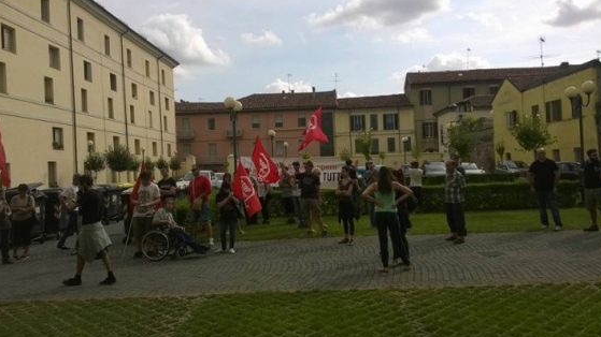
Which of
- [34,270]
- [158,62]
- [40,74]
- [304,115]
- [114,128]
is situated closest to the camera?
[34,270]

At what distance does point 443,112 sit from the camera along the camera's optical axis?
66343 mm

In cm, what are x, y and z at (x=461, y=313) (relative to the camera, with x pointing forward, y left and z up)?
(623, -173, -157)

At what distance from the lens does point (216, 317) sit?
655cm

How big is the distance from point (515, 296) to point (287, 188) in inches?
413

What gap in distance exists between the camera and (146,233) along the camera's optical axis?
1147 cm

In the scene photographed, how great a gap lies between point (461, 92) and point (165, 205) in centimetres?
6425

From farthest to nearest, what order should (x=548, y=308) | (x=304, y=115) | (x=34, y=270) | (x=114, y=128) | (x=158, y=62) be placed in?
1. (x=304, y=115)
2. (x=158, y=62)
3. (x=114, y=128)
4. (x=34, y=270)
5. (x=548, y=308)

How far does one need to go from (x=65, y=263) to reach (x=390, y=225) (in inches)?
264

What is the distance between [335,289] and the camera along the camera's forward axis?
7.68m

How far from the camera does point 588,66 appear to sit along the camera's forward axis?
3619 centimetres

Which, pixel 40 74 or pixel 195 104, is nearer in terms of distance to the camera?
pixel 40 74

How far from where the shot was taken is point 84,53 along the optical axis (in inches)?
1622

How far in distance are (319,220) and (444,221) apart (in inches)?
156

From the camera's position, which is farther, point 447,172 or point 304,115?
point 304,115

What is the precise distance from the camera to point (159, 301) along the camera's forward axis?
7.45 meters

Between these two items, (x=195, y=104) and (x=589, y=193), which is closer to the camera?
(x=589, y=193)

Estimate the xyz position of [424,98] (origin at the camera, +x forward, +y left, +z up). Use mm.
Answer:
(71728, -15282, 8700)

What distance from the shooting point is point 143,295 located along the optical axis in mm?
7894

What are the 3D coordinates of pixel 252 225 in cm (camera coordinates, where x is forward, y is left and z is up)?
(1643, 137, -163)

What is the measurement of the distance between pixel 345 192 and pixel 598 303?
587 centimetres

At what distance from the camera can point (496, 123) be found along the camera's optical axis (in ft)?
169

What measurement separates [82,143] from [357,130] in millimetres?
38621
